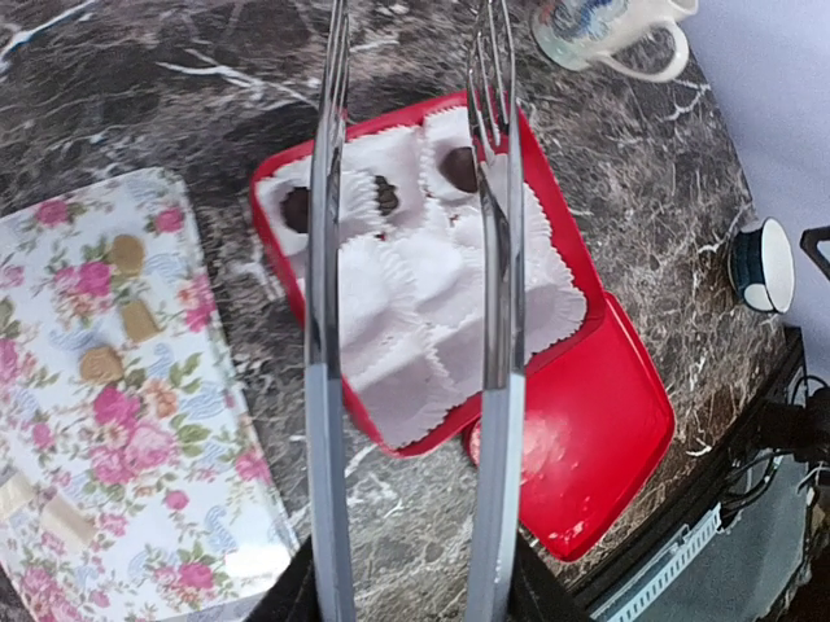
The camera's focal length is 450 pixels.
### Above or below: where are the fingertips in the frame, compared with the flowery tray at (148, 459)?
Below.

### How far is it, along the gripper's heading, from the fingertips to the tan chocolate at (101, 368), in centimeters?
About 13.0 centimeters.

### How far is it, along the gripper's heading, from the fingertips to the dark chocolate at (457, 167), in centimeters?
About 24.8 centimeters.

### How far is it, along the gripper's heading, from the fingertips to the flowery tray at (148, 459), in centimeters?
About 11.3 centimeters.

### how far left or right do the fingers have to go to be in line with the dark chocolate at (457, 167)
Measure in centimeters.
Right 3.3 centimeters.

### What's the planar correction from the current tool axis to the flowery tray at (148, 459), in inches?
Left 6.3 inches, down 3.6 inches.

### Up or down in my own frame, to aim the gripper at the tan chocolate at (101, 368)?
Down.

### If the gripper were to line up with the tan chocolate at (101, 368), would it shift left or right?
Left.

